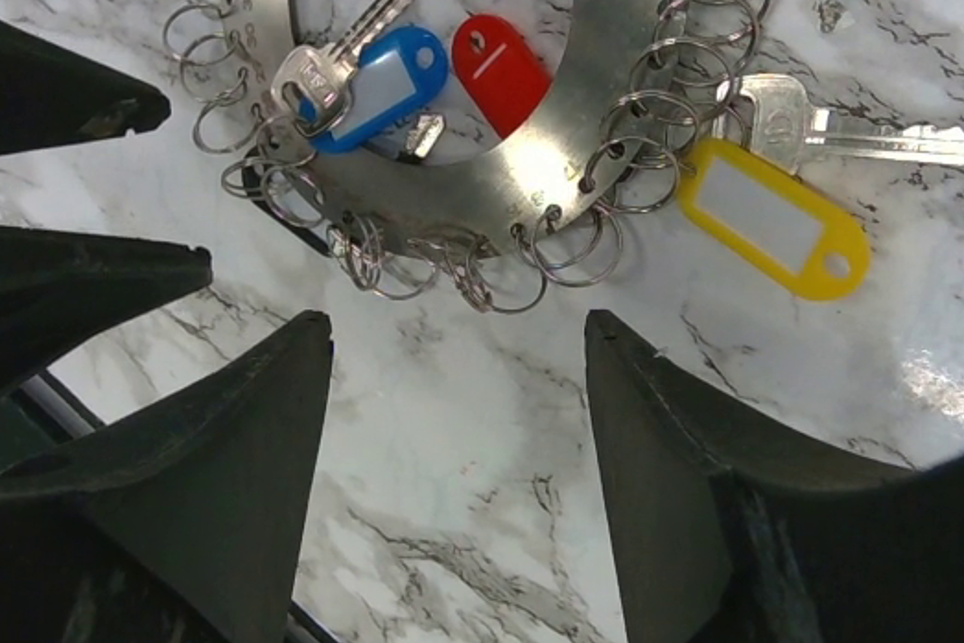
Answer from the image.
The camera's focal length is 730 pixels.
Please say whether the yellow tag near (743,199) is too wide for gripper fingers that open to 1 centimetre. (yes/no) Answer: Yes
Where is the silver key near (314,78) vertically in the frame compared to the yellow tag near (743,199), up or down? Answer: up
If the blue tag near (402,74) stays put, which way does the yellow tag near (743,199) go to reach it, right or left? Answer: left
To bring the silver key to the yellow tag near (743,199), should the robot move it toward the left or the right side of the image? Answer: right
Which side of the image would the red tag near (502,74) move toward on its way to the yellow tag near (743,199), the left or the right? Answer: right
